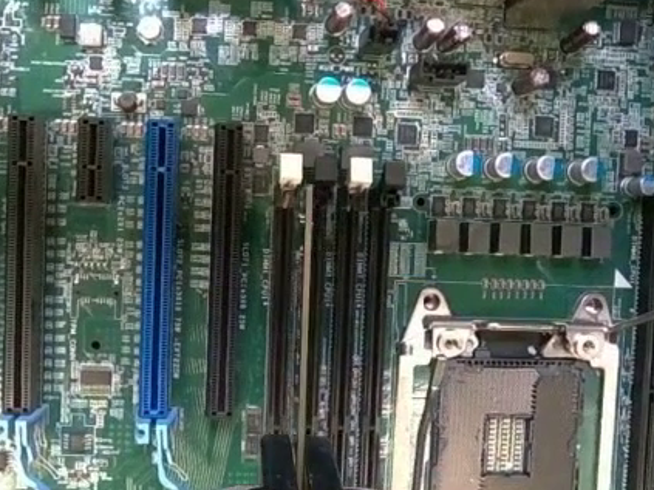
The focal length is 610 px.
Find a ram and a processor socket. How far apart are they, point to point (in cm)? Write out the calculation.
Ram: at (306, 340), depth ~ 19.2 cm
Processor socket: at (515, 432), depth ~ 20.1 cm
Offset across the image ~ 7.7 cm
Depth offset = 20.1 - 19.2 = 0.9 cm
Straight-line distance = sqrt(offset across the image**2 + depth offset**2) = sqrt(7.7**2 + 0.9**2) = 7.8 cm
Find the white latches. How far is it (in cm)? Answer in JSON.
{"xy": [291, 172], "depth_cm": 17.7}
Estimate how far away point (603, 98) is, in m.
0.200
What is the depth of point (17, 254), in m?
0.185
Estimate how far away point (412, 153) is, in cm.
19.7
